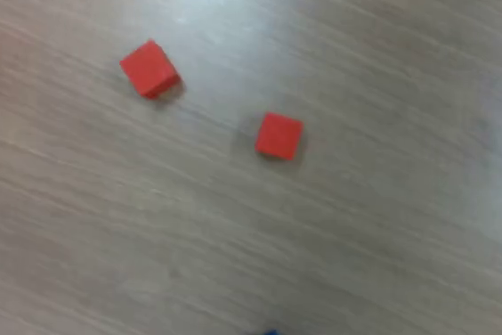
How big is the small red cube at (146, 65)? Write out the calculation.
Physical size ≈ 3.1 cm
Opposite edges: (136, 50), (164, 91)
Apparent size = √((164 − 136)² + (91 − 50)²) = 50 px
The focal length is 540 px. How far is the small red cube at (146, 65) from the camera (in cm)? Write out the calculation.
Depth = focal length × physical size / apparent size = 540 × 3.1 / 50 = 33.5 cm
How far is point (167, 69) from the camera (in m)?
0.343
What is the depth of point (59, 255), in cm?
38.5
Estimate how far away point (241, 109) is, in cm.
37.1
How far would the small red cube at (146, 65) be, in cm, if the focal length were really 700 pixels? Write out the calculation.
Depth = focal length × physical size / apparent size = 700 × 3.1 / 50 = 43.4 cm
